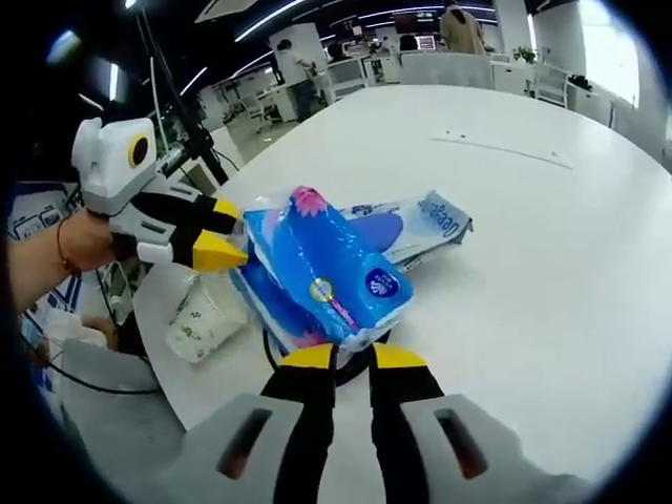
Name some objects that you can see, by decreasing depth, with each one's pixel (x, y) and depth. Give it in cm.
1. white office chair: [255, 109]; 364.4 cm
2. white office chair: [347, 77]; 217.4 cm
3. white paper cup: [211, 311]; 16.1 cm
4. white blue plastic package: [315, 273]; 15.9 cm

